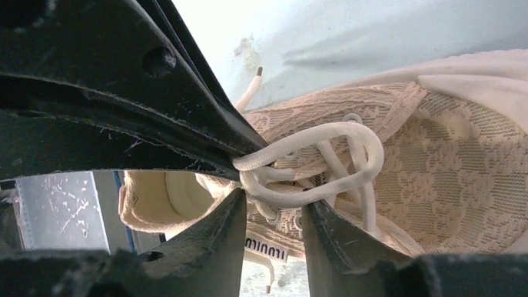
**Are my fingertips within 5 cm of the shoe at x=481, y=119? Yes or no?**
No.

